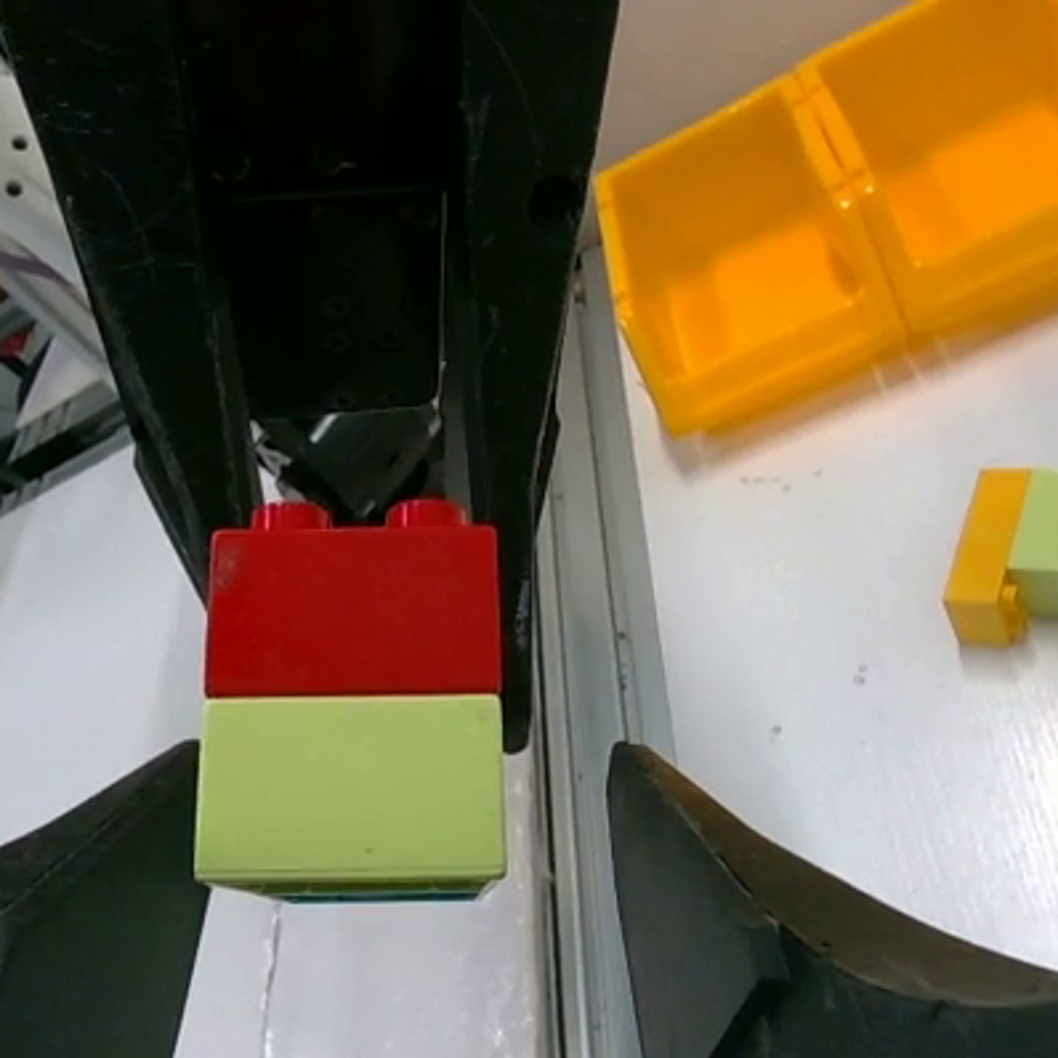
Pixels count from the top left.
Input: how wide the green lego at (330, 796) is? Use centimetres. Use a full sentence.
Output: The real-world width of the green lego at (330, 796) is close to 2.0 centimetres.
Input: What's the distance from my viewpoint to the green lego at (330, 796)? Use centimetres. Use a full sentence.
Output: From where the picture was taken, the green lego at (330, 796) is about 10.6 centimetres away.
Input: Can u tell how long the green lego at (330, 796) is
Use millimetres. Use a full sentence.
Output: At its longest, the green lego at (330, 796) measures roughly 31 millimetres.
